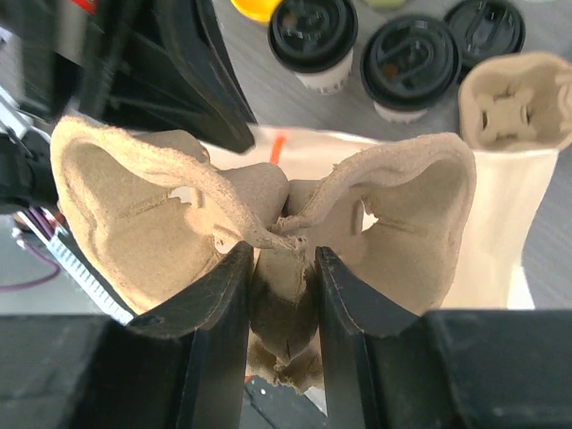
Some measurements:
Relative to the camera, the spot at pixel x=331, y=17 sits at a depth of 34 cm.
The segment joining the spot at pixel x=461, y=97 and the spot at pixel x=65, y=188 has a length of 37 cm.
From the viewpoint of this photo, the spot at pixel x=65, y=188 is 14 cm away.
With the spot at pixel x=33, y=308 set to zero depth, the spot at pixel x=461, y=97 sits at -19 cm.
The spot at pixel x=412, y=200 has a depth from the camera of 17 cm.
